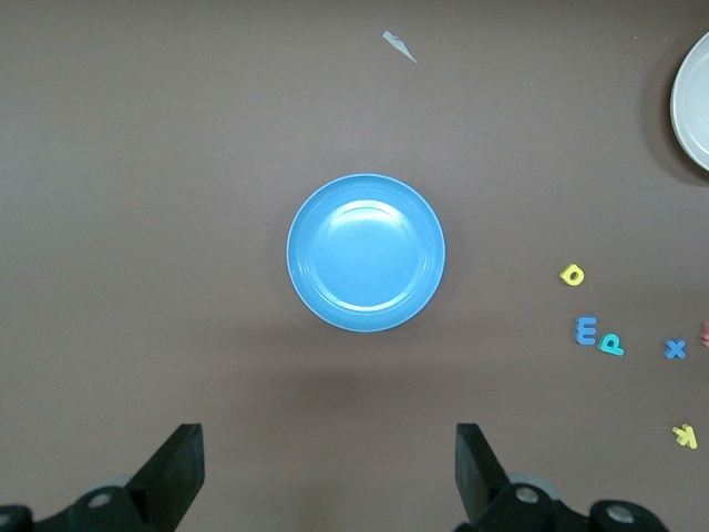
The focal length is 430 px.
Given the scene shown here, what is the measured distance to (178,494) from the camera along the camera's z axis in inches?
5.10

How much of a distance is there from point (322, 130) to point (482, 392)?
1.329 feet

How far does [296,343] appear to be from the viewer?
0.57 metres

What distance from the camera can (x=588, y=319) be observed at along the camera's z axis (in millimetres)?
565

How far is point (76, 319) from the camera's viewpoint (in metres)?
0.57

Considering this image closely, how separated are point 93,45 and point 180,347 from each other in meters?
0.40

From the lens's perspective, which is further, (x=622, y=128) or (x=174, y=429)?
(x=174, y=429)

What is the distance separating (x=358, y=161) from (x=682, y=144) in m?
0.40

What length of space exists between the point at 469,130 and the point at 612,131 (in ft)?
0.60

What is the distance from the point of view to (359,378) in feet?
1.89

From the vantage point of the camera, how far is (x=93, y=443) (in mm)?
585

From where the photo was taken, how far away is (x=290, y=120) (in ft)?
1.79

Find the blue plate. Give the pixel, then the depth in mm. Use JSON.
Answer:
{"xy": [366, 254], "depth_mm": 556}

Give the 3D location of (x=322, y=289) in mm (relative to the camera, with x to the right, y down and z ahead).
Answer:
(-45, 24, 556)

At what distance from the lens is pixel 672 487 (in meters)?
0.59

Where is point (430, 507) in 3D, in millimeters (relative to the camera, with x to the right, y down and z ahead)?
(100, 327, 591)
